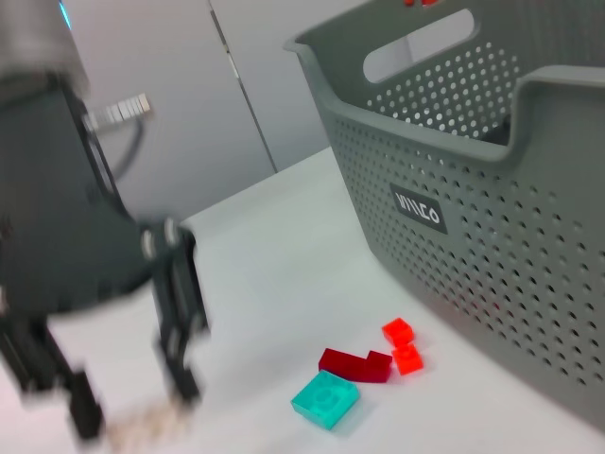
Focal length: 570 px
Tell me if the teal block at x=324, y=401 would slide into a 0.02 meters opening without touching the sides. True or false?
false
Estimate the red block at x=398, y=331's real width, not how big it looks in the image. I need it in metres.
about 0.017 meters
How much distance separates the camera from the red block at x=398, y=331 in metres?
about 0.393 meters
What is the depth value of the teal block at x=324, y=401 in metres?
about 0.360 meters
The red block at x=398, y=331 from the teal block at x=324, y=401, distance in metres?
about 0.072 meters
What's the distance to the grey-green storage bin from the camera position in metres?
about 0.275 meters
